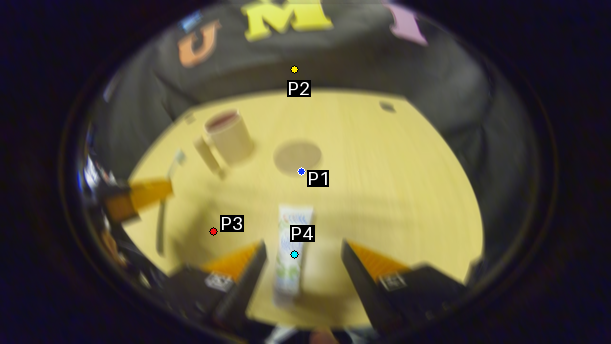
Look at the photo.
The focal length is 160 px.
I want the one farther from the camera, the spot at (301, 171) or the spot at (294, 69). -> The spot at (294, 69)
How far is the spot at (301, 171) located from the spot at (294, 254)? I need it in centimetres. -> ~16.1 centimeters
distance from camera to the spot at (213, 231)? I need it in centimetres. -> ~20.4 centimeters
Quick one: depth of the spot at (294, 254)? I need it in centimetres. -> ~15.5 centimeters
